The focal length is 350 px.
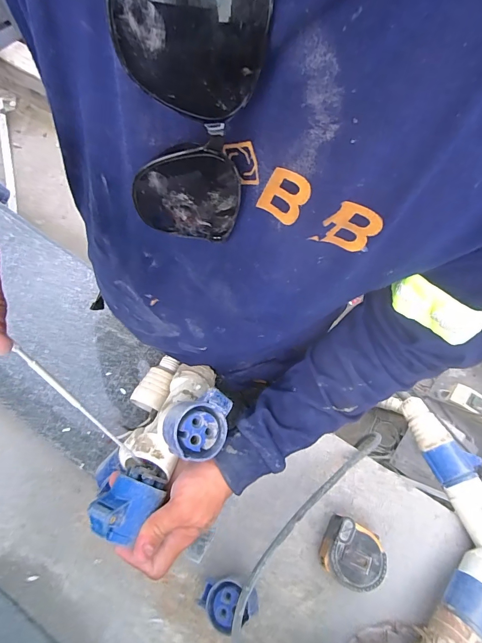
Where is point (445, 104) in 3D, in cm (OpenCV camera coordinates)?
(7.7, -8.1, 13.3)

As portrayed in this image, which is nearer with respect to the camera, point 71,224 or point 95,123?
point 95,123

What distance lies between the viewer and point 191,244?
0.24m

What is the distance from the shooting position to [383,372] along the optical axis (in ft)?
1.02

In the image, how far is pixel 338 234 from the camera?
19.5 centimetres

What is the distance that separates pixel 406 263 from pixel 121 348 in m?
0.40

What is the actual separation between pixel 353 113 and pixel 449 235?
0.298 feet

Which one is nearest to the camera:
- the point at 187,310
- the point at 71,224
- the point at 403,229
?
the point at 403,229

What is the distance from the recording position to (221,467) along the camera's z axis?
321 millimetres

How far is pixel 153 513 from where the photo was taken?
313 millimetres

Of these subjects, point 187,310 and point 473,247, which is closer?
point 473,247

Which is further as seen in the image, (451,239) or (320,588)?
(320,588)

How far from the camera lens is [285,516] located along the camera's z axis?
46.1 centimetres

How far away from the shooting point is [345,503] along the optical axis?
0.47 metres

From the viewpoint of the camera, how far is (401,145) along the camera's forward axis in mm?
148

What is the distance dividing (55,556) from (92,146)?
465 mm

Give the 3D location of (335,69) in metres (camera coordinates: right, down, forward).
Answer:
(0.036, -0.096, 0.135)

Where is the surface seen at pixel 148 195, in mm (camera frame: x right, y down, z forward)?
(-48, -66, 184)

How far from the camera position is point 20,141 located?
158.4 cm

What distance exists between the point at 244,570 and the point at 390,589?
0.18m

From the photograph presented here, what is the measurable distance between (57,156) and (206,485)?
1.71 meters

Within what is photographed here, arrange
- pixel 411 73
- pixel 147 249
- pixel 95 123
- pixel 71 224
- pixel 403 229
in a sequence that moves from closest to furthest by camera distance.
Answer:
pixel 411 73 < pixel 403 229 < pixel 95 123 < pixel 147 249 < pixel 71 224
